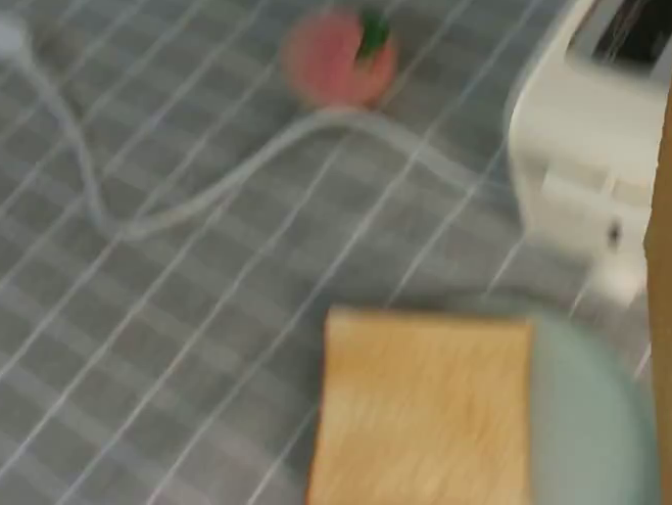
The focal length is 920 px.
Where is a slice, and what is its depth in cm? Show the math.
Position in the image: (421, 445)
Edges: (320, 406), (528, 408)
Apparent size = sqrt((528 - 320)^2 + (408 - 406)^2) = 208 px
Physical size: about 10.9 cm
Distance from the camera = focal length * physical size / apparent size = 920 * 10.9 / 208 = 48.2 cm
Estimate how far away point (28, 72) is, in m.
0.749
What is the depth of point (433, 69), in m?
0.669
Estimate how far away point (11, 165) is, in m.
0.701
